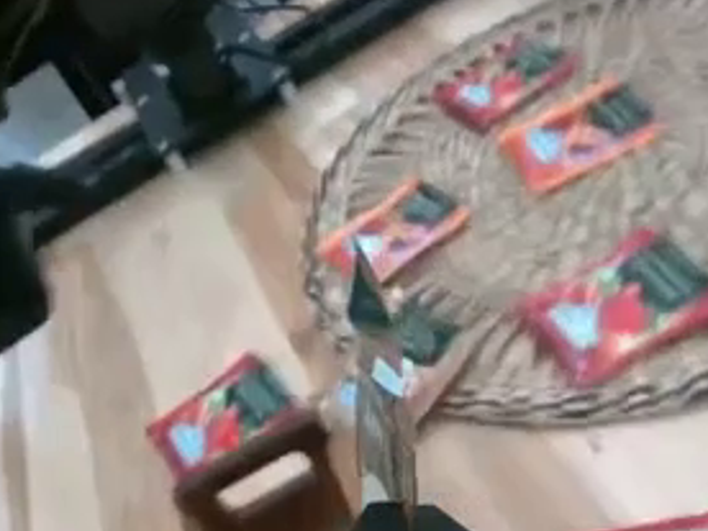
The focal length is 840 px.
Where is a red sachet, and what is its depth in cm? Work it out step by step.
Position in the image: (642, 298)
Opposite edges: (554, 353), (696, 266)
Size in the image = √((696 − 554)² + (353 − 266)²) = 167 px
Physical size ≈ 7.3 cm
Depth = focal length × physical size / size in the image = 840 × 7.3 / 167 = 36.7 cm
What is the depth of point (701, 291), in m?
0.359
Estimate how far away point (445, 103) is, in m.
0.551
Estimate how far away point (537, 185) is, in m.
0.454
